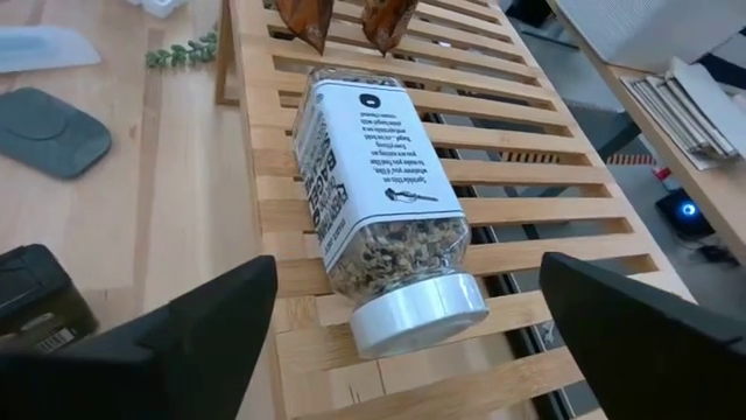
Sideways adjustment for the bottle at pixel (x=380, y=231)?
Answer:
About 8 millimeters to the left.
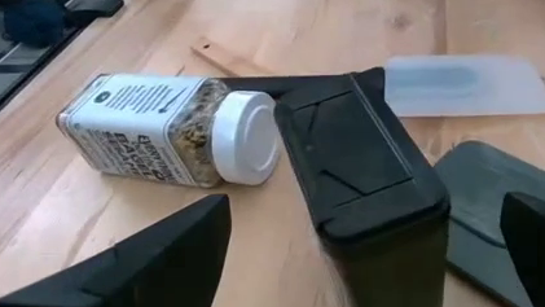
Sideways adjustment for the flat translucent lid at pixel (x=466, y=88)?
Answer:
About 63 millimeters to the right.
